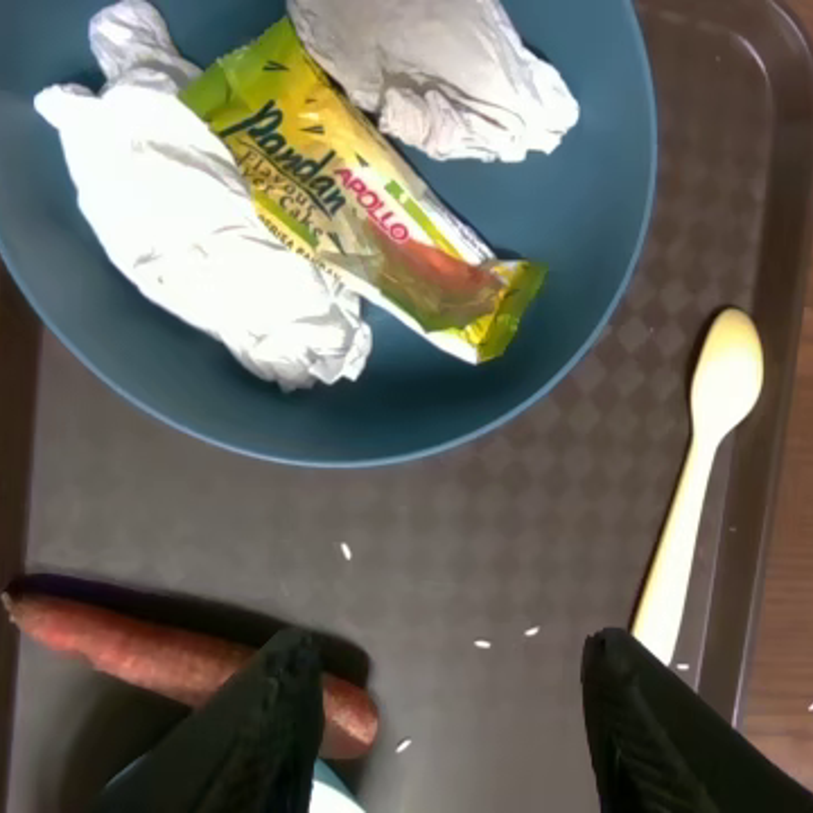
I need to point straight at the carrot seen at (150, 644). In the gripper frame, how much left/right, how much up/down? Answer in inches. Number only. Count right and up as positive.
-3.8, -4.0

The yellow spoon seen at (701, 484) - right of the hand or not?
Yes

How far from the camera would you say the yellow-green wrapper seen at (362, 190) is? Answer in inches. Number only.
9.8

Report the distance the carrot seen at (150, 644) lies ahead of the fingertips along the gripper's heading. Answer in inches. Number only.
4.3

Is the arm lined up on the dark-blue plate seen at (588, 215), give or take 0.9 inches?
No

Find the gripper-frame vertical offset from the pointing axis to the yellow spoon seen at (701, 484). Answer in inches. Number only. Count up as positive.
-3.7

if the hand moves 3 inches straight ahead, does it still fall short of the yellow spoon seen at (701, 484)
Yes

